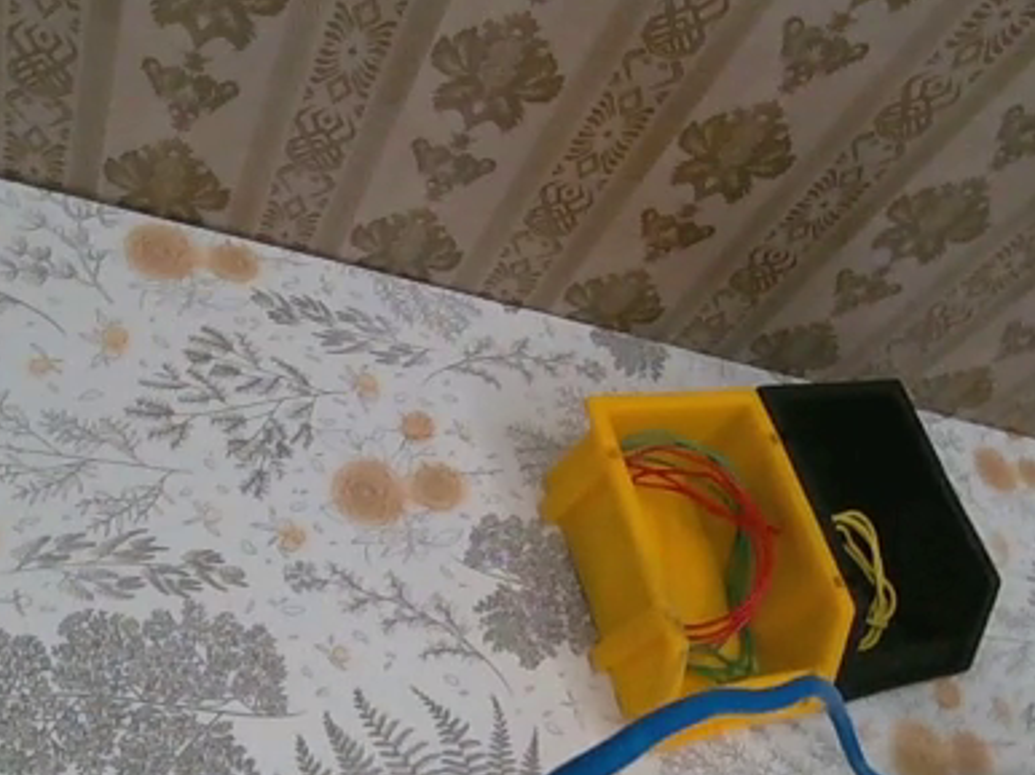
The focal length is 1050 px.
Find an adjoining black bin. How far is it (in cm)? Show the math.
Pixel: (859, 443)
Endpoints: (852, 385), (931, 678)
Apparent size = sqrt((931 - 852)^2 + (678 - 385)^2) = 303 px
Actual size: about 18.1 cm
Depth = focal length * actual size / apparent size = 1050 * 18.1 / 303 = 62.7 cm
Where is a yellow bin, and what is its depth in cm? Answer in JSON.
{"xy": [650, 556], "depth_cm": 51.8}
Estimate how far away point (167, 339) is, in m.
0.56
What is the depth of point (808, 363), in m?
0.73
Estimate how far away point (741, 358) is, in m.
0.73
